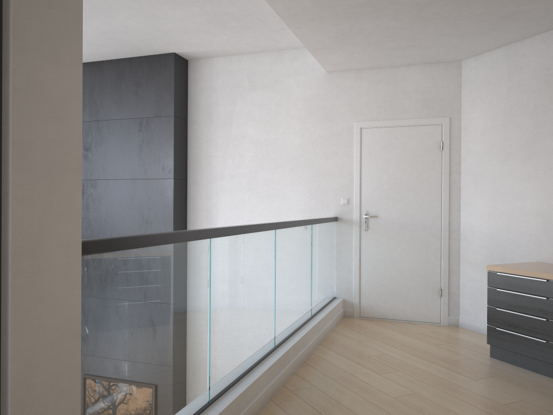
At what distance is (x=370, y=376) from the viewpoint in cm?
343

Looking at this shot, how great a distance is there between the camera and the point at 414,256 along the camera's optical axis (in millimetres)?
5021

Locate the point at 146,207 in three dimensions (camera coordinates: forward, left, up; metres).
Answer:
(5.72, 1.55, 0.00)

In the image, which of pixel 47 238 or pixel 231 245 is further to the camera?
pixel 231 245

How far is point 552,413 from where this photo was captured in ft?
9.28

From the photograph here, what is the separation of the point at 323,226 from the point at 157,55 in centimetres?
287

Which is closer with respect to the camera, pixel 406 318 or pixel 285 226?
pixel 285 226

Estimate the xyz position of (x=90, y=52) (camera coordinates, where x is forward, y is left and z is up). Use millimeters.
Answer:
(5606, 2172, 1818)

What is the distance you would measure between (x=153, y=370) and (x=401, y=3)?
300 centimetres

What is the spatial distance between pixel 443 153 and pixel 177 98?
307 cm

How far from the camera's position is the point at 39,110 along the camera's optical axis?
129cm

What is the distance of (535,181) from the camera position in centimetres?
413

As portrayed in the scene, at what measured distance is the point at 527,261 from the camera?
4192 millimetres

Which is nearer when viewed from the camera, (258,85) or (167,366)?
(167,366)

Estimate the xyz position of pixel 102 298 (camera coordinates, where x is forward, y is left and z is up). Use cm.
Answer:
(167, 61, -32)

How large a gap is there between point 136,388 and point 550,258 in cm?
356

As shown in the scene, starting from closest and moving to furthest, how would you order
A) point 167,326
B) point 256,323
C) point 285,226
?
point 167,326
point 256,323
point 285,226

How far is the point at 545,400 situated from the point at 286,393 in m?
1.63

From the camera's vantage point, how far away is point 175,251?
83.4 inches

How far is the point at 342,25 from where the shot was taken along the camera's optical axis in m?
3.92

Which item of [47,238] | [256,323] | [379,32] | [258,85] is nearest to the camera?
[47,238]

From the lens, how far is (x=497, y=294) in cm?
377

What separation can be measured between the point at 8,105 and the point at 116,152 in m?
4.85
